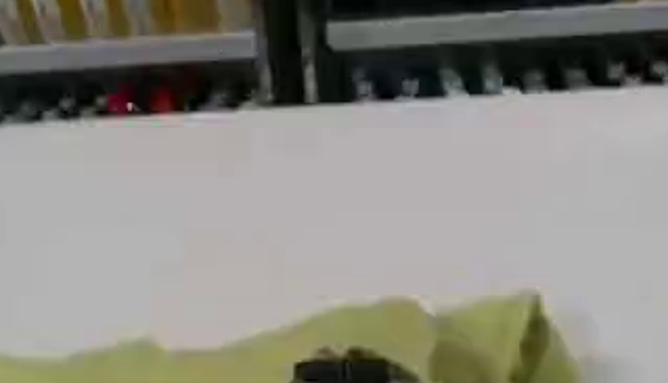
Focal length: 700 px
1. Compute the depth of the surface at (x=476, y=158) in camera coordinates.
Approx. 483 mm.
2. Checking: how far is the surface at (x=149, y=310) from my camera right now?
Approx. 354 mm.
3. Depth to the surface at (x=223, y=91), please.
Approx. 1284 mm.
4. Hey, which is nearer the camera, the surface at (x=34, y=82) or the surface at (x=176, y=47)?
The surface at (x=176, y=47).
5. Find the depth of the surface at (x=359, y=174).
Approx. 474 mm.
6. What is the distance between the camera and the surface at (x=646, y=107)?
Approx. 537 mm.
